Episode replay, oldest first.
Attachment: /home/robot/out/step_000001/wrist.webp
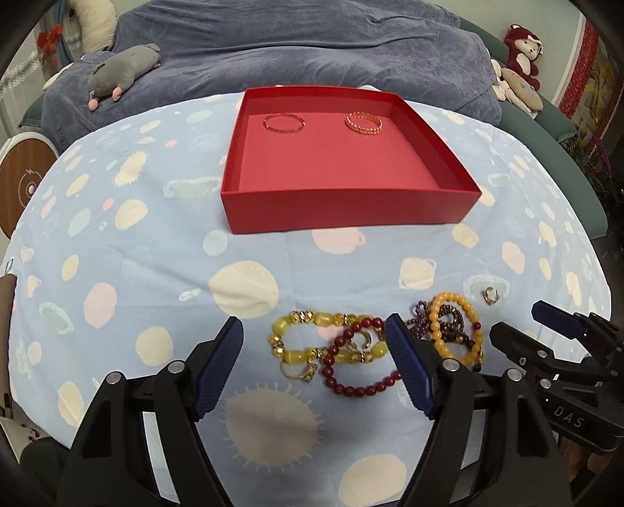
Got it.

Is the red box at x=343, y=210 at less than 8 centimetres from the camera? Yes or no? no
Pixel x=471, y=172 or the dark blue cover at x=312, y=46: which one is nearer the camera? pixel x=471, y=172
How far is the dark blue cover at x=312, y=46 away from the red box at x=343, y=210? 113.3 centimetres
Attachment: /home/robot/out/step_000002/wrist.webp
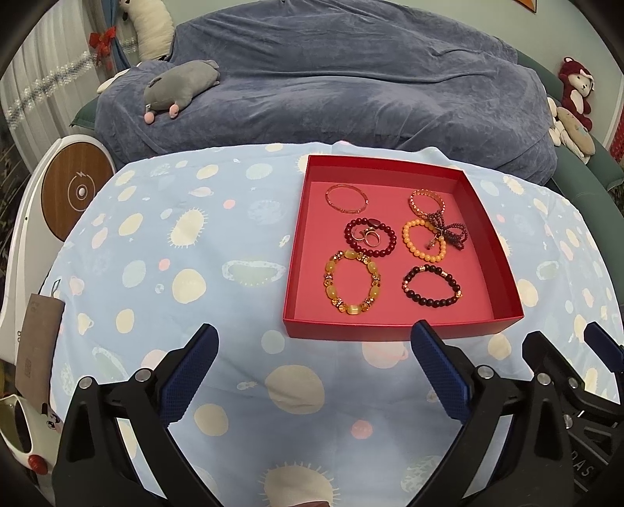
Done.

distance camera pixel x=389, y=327 17.6 centimetres
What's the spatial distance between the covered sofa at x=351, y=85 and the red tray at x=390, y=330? 95.2 centimetres
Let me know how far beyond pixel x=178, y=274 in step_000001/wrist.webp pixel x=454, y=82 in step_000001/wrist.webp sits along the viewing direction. 58.6 centimetres
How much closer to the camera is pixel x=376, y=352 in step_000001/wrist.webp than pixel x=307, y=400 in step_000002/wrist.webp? 2.8 centimetres
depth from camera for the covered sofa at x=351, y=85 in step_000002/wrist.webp 78.4 centimetres
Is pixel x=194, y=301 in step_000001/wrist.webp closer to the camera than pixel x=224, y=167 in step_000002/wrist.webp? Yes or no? yes
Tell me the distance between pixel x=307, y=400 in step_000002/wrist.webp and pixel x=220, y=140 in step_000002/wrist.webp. 89.3 centimetres
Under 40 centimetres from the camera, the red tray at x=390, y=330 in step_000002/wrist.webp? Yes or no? yes
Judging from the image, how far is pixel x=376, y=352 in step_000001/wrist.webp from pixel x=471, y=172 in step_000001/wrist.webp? 31.2 centimetres
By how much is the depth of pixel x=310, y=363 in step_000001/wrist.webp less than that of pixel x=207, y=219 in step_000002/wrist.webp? 16.3 centimetres
